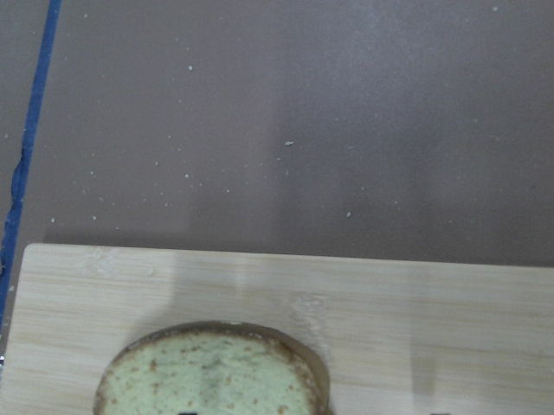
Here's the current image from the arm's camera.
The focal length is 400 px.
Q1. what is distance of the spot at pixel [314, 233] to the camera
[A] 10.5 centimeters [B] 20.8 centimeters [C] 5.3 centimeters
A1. [B]

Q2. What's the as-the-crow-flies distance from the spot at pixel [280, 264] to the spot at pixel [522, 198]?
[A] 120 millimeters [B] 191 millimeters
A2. [A]

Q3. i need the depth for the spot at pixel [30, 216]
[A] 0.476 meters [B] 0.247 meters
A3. [B]

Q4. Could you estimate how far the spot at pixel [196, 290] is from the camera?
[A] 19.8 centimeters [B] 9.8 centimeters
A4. [A]

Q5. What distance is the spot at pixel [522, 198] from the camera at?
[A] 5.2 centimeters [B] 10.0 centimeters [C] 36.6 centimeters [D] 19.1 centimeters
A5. [D]

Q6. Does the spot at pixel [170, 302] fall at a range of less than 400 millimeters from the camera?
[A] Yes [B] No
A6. [A]

